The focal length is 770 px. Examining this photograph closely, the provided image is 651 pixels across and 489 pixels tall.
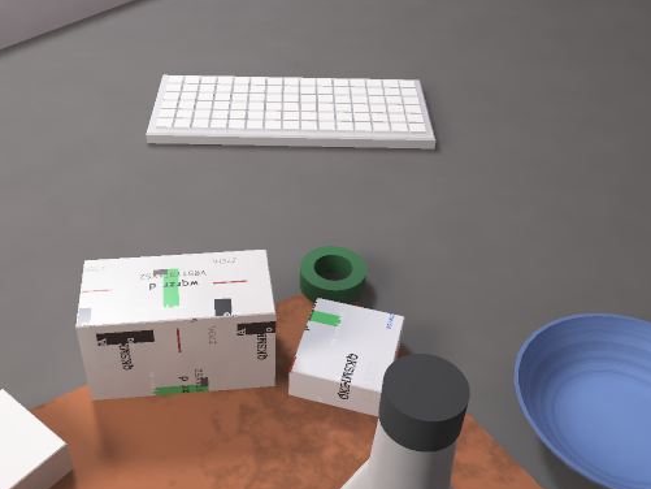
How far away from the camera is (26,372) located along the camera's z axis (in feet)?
1.835

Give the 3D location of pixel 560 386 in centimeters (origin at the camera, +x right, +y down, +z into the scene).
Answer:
(16.9, 10.2, 57.1)

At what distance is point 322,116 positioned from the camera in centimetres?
82.5

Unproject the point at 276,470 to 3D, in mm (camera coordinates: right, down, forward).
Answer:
(-33, 148, 509)

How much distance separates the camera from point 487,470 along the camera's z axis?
519mm

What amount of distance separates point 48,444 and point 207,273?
15.1 cm

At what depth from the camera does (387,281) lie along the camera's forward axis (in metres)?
0.656

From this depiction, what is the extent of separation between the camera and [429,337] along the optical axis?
60.9cm

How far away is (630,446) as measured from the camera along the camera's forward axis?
1.761 feet

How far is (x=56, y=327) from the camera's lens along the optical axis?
59.5 centimetres

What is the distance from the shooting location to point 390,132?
0.813 m

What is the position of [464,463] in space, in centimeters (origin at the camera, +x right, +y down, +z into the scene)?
(9.2, 14.5, 52.2)

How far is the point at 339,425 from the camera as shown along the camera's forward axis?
0.539 metres
